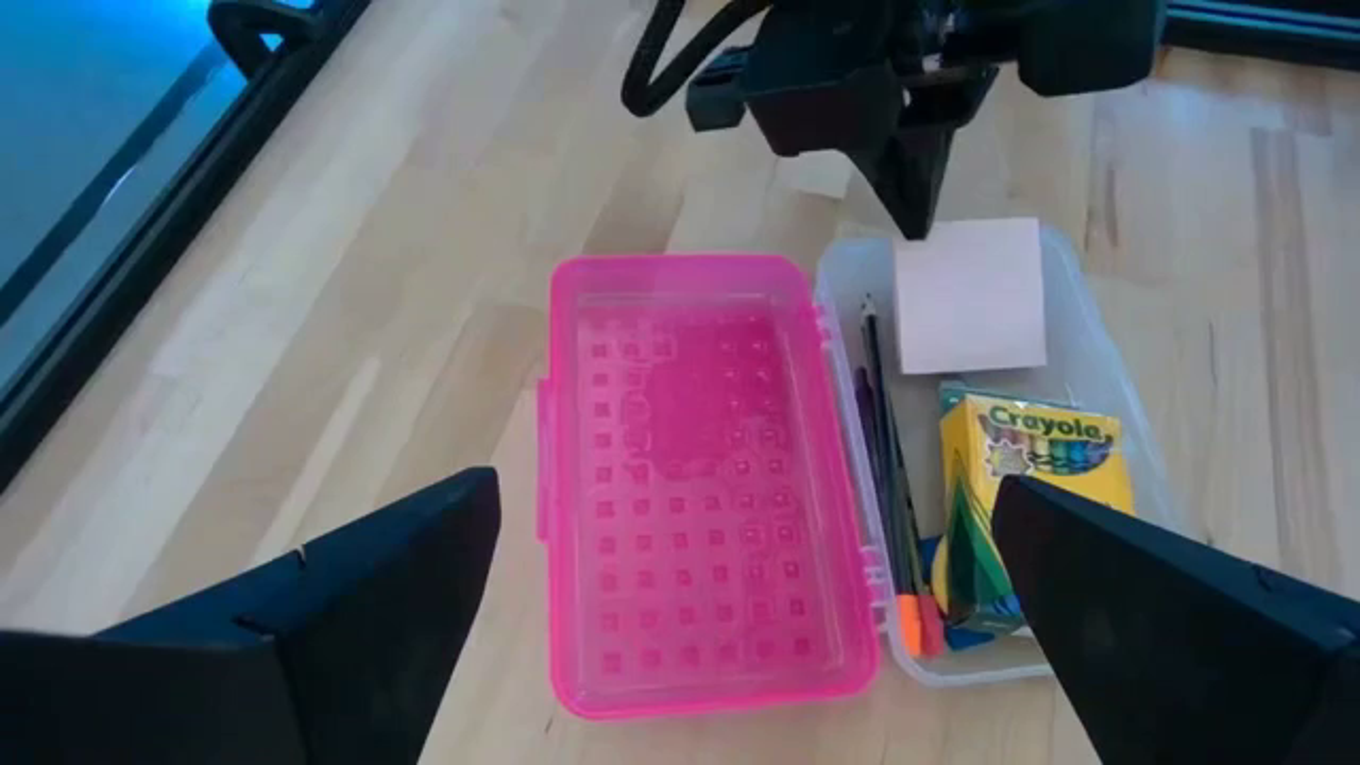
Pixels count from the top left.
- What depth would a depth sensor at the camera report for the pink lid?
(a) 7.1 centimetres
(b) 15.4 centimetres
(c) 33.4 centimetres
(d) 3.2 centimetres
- c
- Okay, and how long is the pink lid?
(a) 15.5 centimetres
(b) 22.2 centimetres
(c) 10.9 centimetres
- b
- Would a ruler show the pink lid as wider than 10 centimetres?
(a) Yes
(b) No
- a
